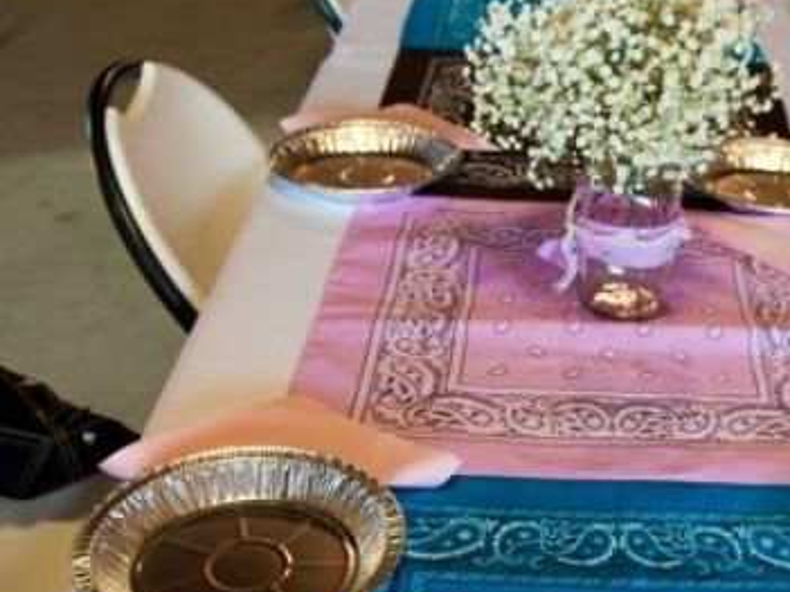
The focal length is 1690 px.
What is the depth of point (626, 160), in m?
1.363
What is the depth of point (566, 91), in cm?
134.2
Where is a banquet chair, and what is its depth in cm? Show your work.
Location: (172, 176)
Opposite edges: (149, 64), (190, 325)
Size in the image = √((190 − 149)² + (325 − 64)²) = 264 px
Physical size ≈ 28.0 cm
Depth = focal length × physical size ÷ size in the image = 1690 × 28.0 ÷ 264 = 179.2 cm
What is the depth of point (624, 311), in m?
1.490
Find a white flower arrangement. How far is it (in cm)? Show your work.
Location: (620, 75)
Opposite edges: (473, 91), (757, 61)
Size in the image = √((757 − 473)² + (91 − 61)²) = 286 px
Physical size ≈ 22.8 cm
Depth = focal length × physical size ÷ size in the image = 1690 × 22.8 ÷ 286 = 134.7 cm
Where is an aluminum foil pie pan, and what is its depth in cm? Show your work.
Location: (237, 548)
Opposite edges: (73, 572), (404, 525)
Size in the image = √((404 − 73)² + (572 − 525)²) = 334 px
Physical size ≈ 23.1 cm
Depth = focal length × physical size ÷ size in the image = 1690 × 23.1 ÷ 334 = 116.9 cm
